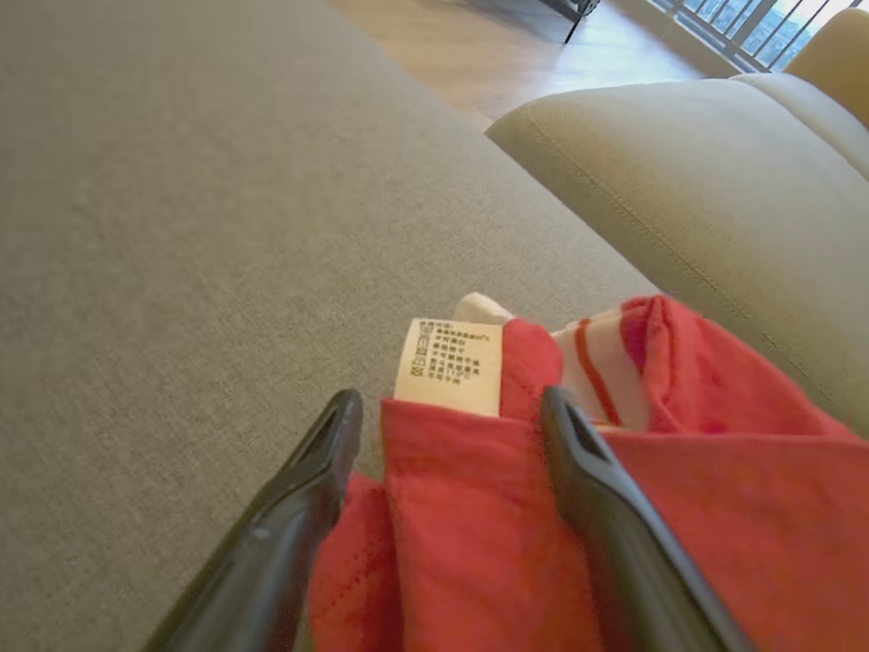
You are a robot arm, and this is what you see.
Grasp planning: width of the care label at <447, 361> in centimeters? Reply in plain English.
To grasp the care label at <447, 361>, the gripper must open about 2.6 cm.
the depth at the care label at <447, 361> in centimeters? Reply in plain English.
The distance from the camera to the care label at <447, 361> comes out to 11.3 cm.
